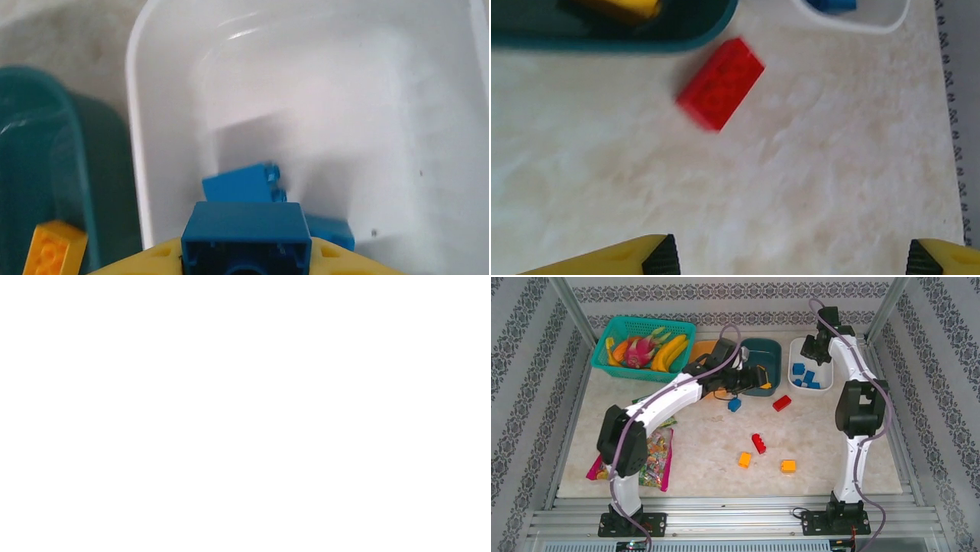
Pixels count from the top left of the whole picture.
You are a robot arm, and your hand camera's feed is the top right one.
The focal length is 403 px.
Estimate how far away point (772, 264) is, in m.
0.328
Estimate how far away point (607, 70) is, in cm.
24.6
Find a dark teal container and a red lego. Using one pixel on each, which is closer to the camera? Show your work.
Dark teal container: at (705, 15), depth: about 24.2 cm
Red lego: at (720, 83), depth: about 27.6 cm
Depths: 24.2 < 27.6
Answer: dark teal container
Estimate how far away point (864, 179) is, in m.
0.412
